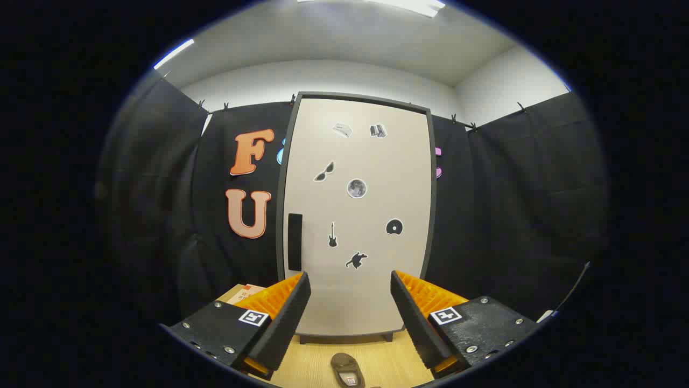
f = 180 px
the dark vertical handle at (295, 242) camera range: 356 mm.
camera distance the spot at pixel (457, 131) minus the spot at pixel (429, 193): 589 mm.
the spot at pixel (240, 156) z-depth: 836 mm.
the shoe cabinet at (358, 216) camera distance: 382 mm.
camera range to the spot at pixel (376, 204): 385 mm.
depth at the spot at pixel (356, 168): 381 mm.
